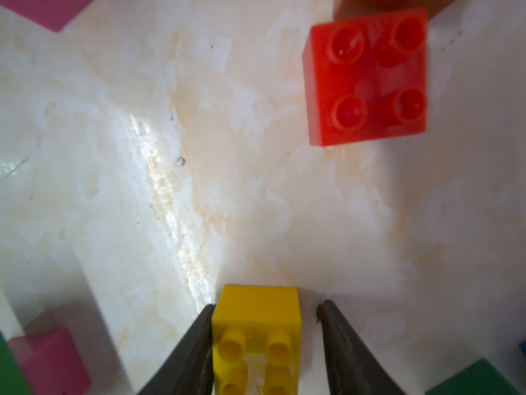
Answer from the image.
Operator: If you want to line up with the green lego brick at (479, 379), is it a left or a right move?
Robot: right
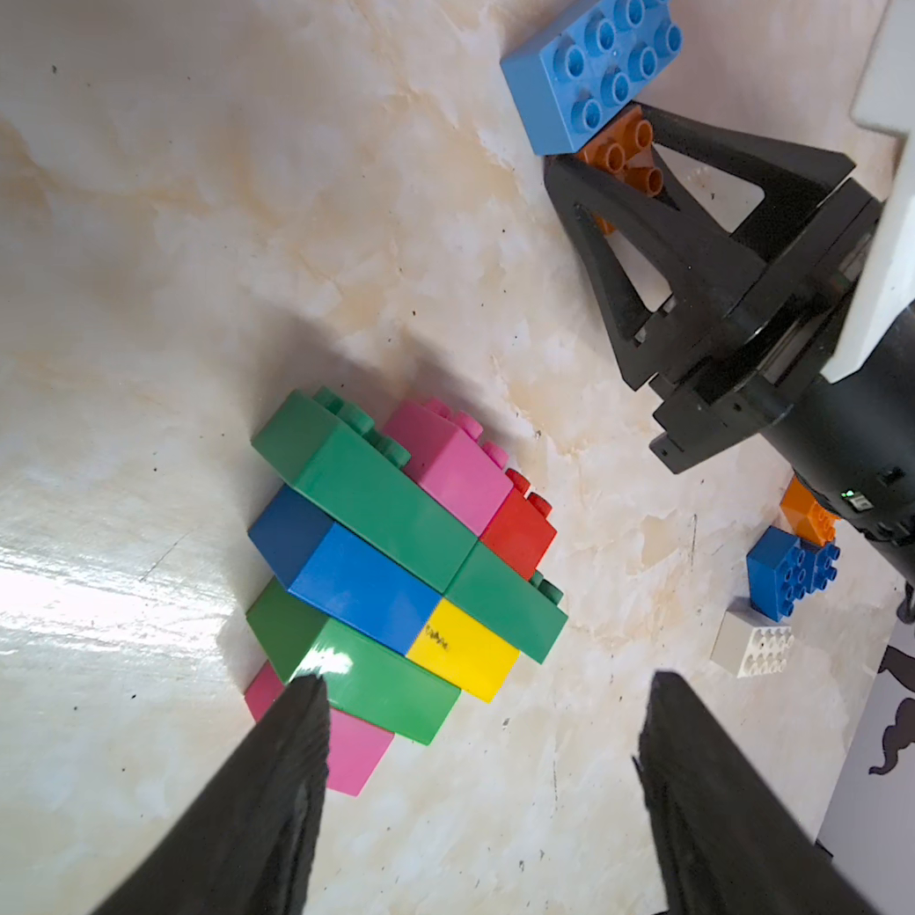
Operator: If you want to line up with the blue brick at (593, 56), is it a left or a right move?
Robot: right
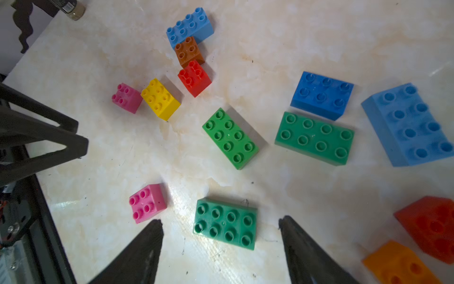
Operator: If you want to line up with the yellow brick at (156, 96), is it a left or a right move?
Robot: left
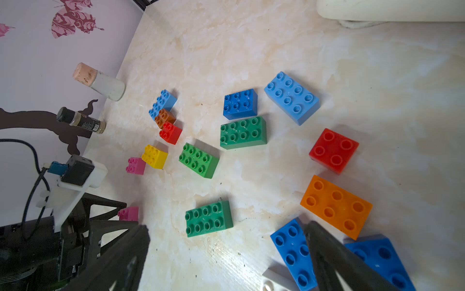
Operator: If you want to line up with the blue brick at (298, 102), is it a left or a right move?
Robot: right
